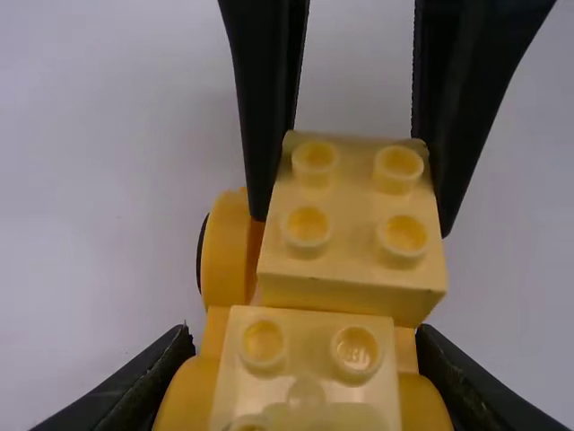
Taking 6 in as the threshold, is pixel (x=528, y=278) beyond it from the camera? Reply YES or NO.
NO
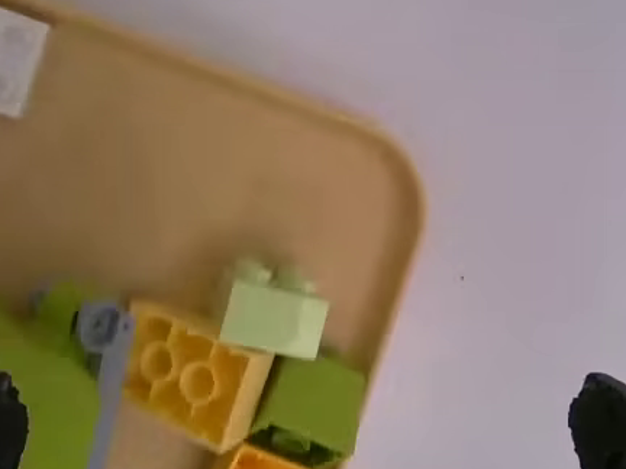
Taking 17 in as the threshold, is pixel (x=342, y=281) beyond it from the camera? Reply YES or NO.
NO
